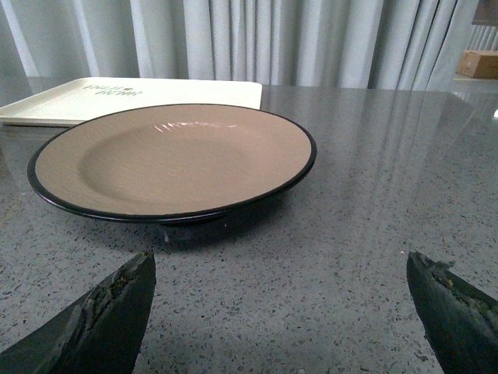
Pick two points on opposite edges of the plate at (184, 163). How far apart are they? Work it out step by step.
Physical size ≈ 19.9 cm
Edge pixels: (29, 164), (312, 164)
Size in pixels = 312 − 29 = 283 px
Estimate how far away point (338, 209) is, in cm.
26.2
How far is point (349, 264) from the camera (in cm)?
20.4
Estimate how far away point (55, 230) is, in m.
0.230
